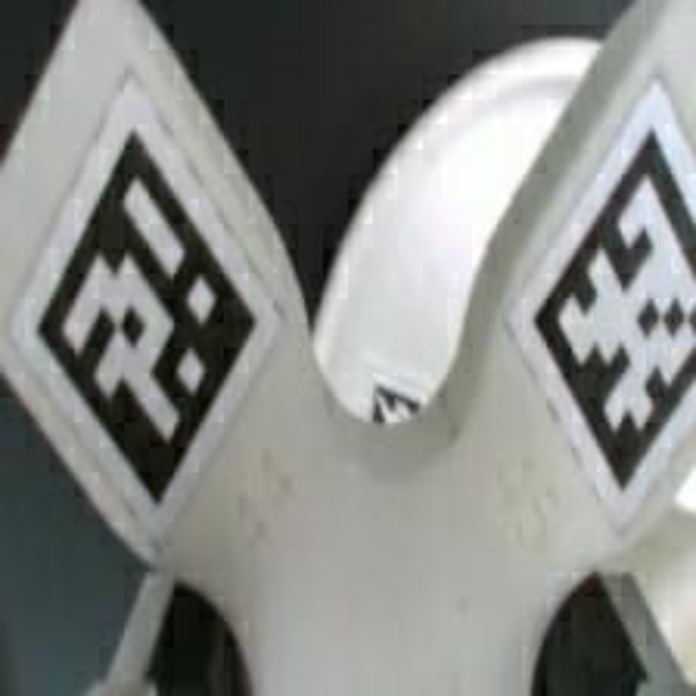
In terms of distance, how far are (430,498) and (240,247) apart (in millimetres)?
32

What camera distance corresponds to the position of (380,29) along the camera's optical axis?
7.40 inches

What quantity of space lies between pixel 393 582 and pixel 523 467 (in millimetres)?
20

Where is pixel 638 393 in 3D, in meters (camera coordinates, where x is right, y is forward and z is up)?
(0.037, 0.064, -0.004)

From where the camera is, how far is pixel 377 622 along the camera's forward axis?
0.072m

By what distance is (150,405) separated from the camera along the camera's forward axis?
0.063m

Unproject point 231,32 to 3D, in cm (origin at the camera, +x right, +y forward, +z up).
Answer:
(-4.5, 18.3, 6.5)

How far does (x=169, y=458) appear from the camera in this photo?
65 mm

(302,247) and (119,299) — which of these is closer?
(119,299)

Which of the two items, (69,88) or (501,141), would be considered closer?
(69,88)

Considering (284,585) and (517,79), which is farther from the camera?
(517,79)

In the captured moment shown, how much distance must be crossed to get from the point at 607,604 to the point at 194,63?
0.552 ft

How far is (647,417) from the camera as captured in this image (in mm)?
65

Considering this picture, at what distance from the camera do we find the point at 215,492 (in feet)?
0.218

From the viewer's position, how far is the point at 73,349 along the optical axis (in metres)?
0.062

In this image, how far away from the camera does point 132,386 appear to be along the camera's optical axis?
0.063m

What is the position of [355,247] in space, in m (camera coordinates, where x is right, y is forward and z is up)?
(0.001, 0.180, 0.020)

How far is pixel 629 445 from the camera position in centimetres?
6.6

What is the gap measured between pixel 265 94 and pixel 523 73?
0.315 ft

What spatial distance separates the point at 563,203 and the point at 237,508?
4.8cm
